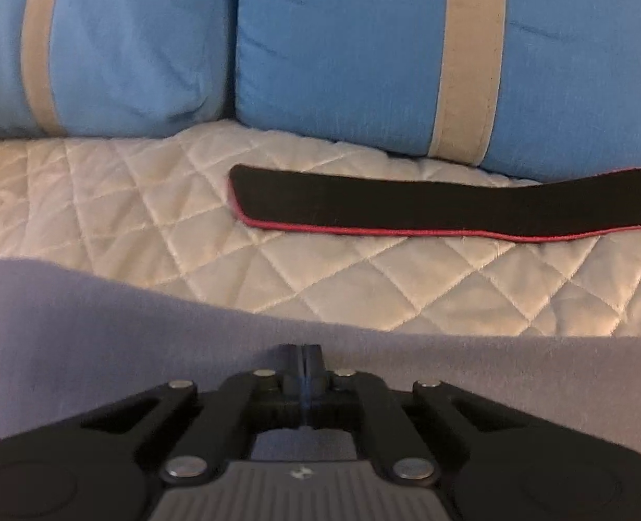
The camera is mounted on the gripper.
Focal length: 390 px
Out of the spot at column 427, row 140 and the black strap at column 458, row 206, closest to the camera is the black strap at column 458, row 206.
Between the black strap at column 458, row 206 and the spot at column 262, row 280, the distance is thirteen centimetres.
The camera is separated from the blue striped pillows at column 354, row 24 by twenty-four centimetres.
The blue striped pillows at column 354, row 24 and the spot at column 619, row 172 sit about twenty-two centimetres from each other.
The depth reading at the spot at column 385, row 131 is twenty-eight centimetres.
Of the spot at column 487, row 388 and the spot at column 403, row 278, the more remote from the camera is the spot at column 403, row 278.
